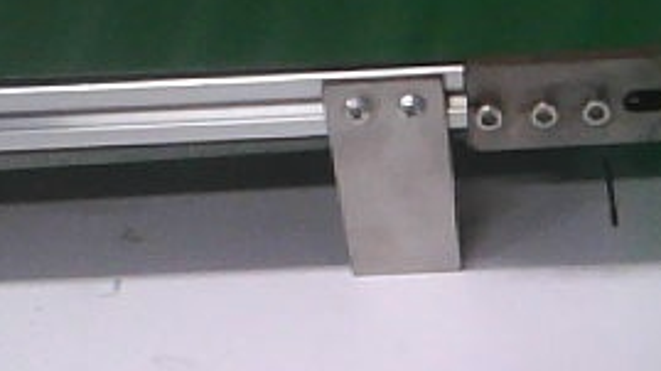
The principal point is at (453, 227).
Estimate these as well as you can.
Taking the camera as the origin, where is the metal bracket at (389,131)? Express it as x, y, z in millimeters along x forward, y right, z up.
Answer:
(334, -18, 26)
